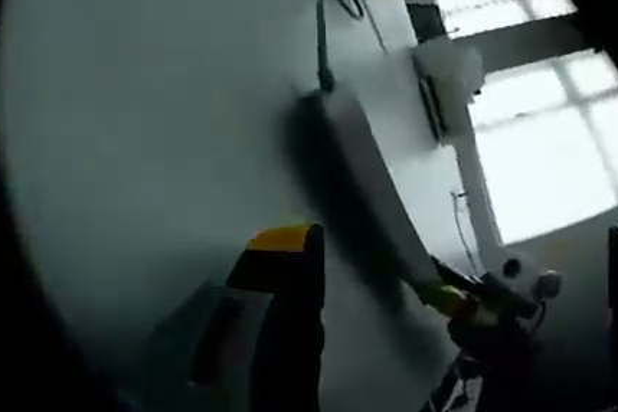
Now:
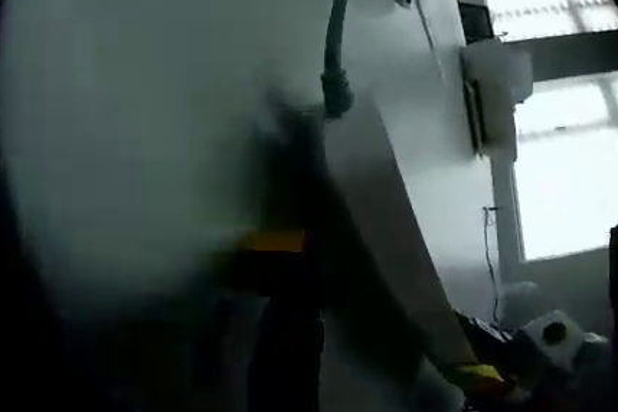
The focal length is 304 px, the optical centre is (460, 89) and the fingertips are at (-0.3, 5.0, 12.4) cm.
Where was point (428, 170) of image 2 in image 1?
[398, 163]
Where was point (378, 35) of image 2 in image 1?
[339, 46]
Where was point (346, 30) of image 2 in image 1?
[327, 37]
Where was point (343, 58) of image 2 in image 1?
[328, 58]
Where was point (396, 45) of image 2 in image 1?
[354, 53]
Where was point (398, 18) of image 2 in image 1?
[354, 29]
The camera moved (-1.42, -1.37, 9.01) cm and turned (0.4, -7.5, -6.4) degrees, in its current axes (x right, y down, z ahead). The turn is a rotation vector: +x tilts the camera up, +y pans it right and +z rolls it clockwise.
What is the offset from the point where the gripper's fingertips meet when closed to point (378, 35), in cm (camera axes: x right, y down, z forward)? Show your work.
In image 1: (339, 46)
Lens distortion: too large to triangulate
Depth by eye ≈ 24.8 cm
Right of the camera ≈ -7.0 cm
Down from the camera ≈ -4.6 cm
From the fingertips = (right, down, depth) - fingertips = (-7.0, -4.6, 24.8) - (-0.3, 5.0, 12.4) = (-6.7, -9.6, 12.4) cm
Would closing now pinch that exact spot? no
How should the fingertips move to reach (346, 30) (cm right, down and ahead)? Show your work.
In image 1: (327, 37)
Lens distortion: too large to triangulate
Depth by eye ≈ 18.7 cm
Right of the camera ≈ -7.5 cm
Down from the camera ≈ -3.8 cm
From the fingertips = (right, down, depth) - fingertips = (-7.5, -3.8, 18.7) - (-0.3, 5.0, 12.4) = (-7.2, -8.8, 6.3) cm
Would closing now pinch that exact spot? no
